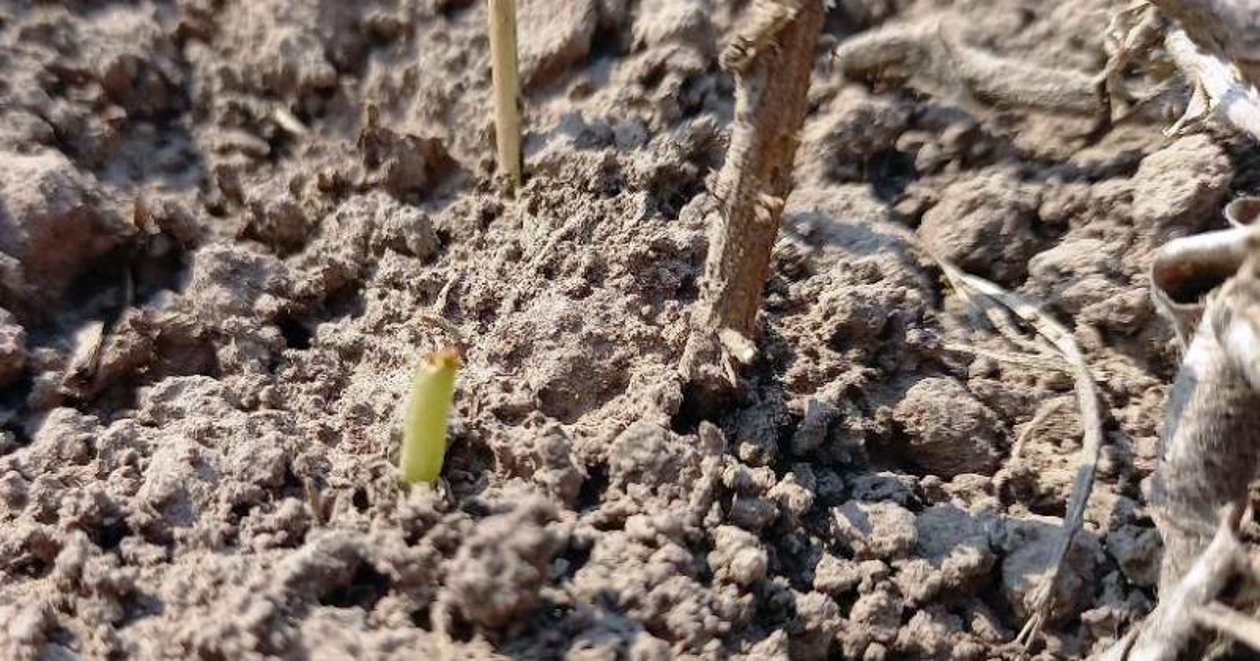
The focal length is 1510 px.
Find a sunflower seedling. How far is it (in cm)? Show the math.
Pixel: (427, 417)
Endpoints: (413, 483), (443, 350)
Size in pixels = √((443 − 413)² + (483 − 350)²) = 136 px
Actual size ≈ 2.0 cm
Distance from the camera = focal length × actual size ÷ size in pixels = 1510 × 2.0 ÷ 136 = 22.2 cm
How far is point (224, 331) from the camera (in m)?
0.271
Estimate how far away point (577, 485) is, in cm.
23.5
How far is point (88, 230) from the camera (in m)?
0.284
